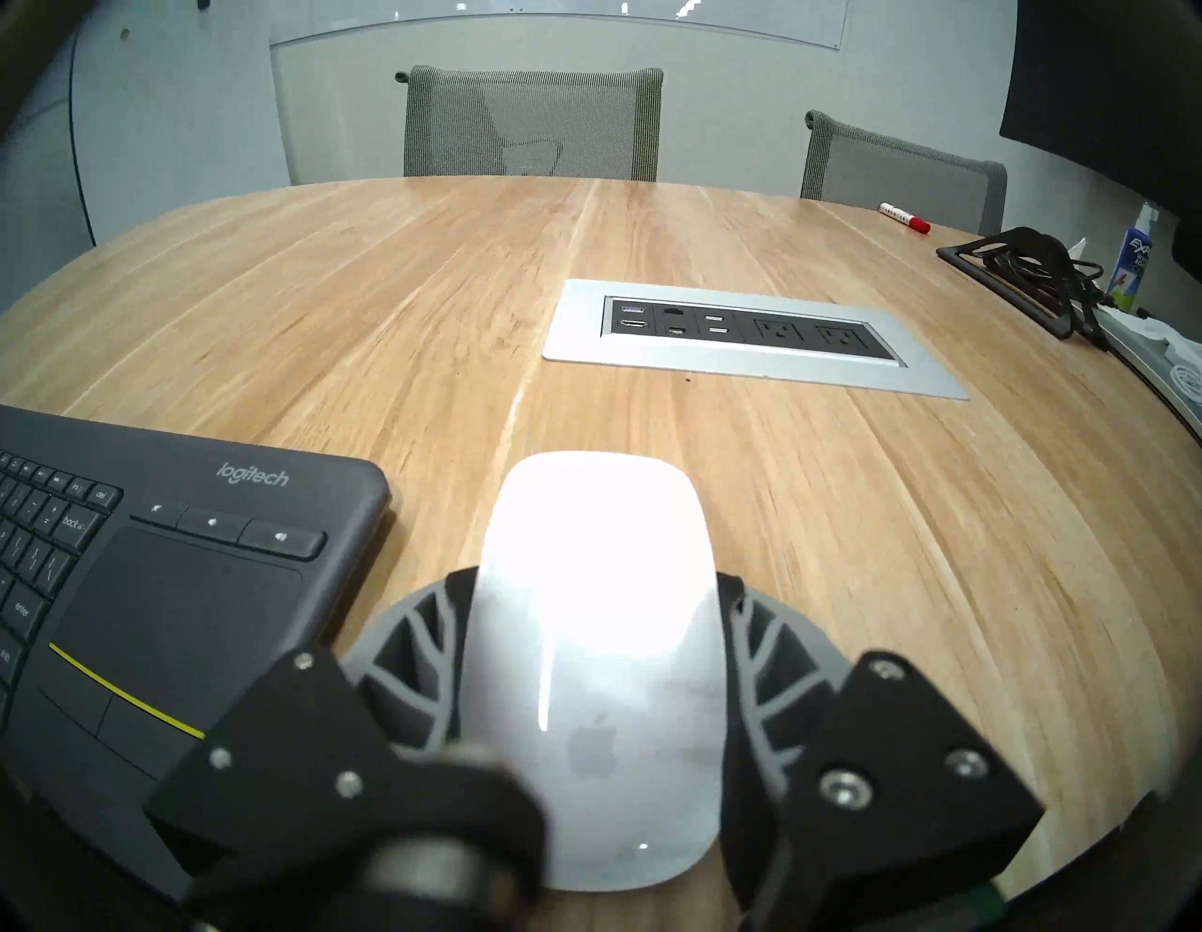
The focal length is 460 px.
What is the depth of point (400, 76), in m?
1.170
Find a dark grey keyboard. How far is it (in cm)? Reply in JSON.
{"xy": [162, 586], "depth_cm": 10.5}
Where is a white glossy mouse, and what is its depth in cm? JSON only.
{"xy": [598, 618], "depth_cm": 9.8}
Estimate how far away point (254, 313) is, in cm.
27.6
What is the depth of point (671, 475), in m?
0.131
